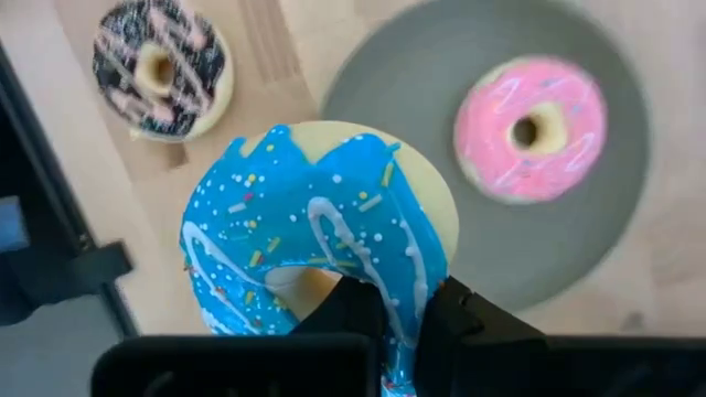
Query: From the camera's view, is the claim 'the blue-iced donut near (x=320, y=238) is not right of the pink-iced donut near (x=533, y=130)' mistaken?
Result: no
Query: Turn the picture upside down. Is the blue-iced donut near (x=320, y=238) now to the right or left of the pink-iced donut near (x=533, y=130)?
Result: right
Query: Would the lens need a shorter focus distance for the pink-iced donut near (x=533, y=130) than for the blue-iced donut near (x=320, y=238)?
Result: no
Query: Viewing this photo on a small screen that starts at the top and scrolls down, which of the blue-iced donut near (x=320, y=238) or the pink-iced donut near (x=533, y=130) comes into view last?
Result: the blue-iced donut
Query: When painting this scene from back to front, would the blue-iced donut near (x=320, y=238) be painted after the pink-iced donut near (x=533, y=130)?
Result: yes
